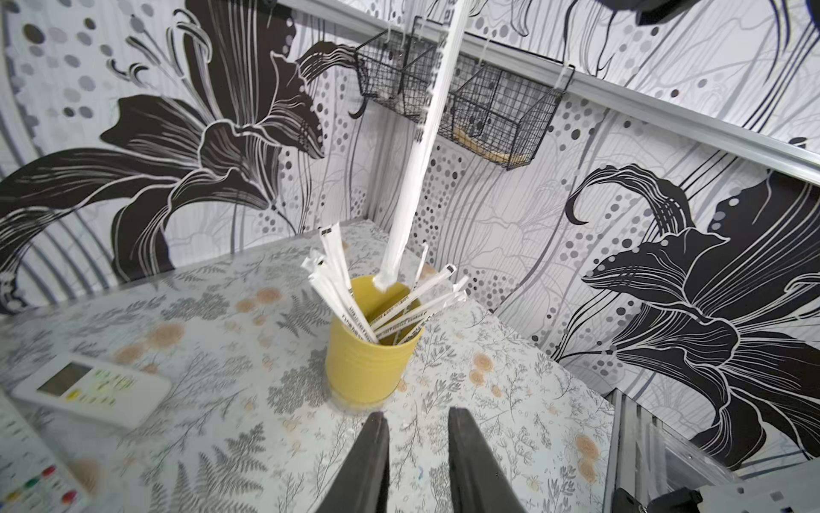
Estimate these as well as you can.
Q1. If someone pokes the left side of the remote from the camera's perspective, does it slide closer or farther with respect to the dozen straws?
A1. closer

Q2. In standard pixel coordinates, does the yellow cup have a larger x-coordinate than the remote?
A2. yes

